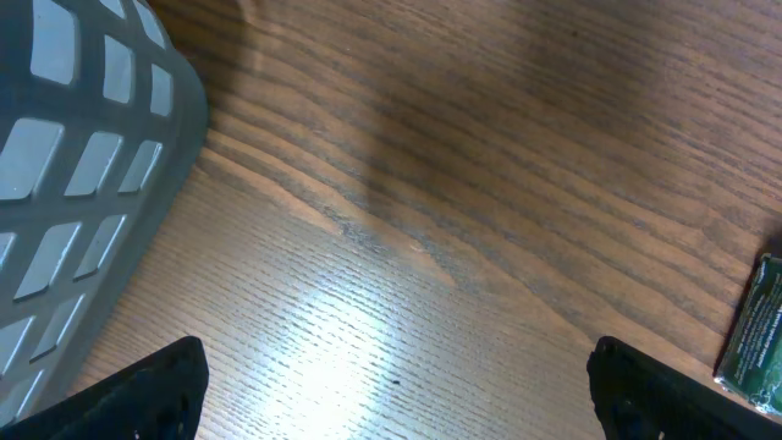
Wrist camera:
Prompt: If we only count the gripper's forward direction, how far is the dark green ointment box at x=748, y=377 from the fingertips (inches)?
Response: Around 2.1 inches.

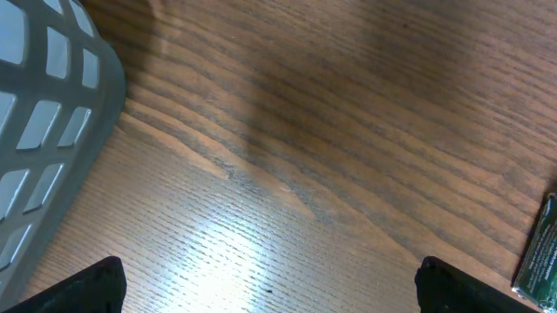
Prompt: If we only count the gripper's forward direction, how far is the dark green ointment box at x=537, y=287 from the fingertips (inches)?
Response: Around 2.1 inches.

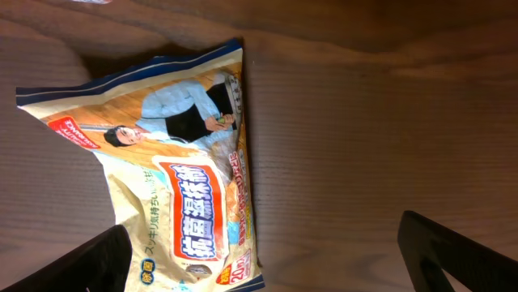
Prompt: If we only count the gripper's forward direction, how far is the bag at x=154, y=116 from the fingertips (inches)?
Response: Around 3.0 inches.

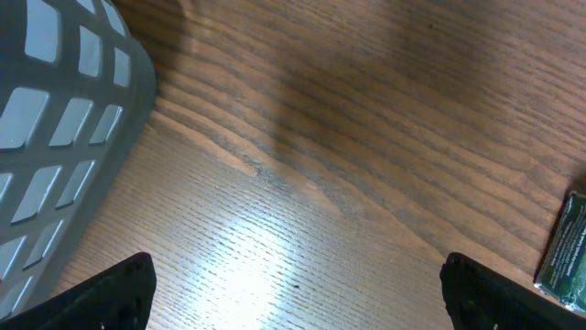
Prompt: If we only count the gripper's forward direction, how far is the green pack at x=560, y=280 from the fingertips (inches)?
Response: Around 2.1 inches.

